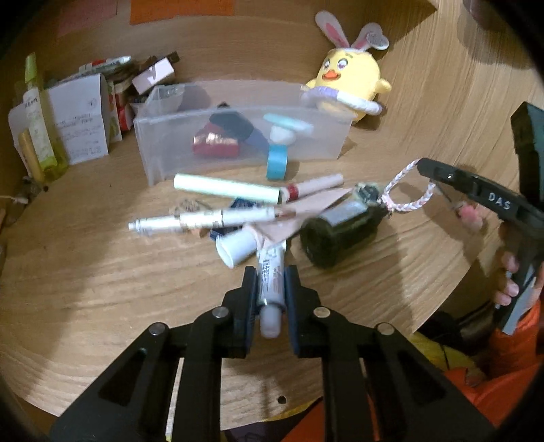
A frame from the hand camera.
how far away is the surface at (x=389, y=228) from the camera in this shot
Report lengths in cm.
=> Around 20.4 cm
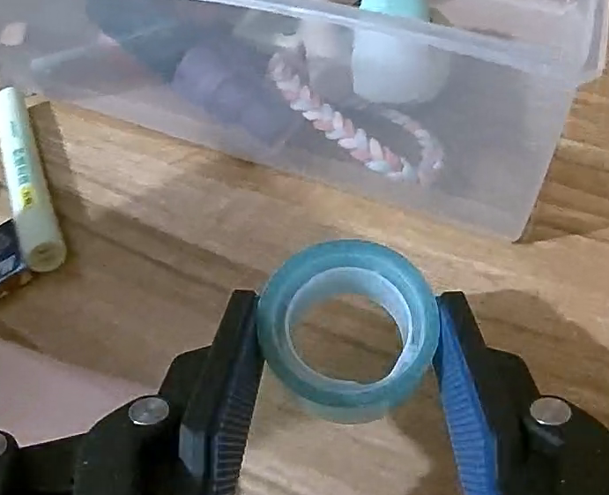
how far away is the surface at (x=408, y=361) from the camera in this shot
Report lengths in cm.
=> Around 10.7 cm
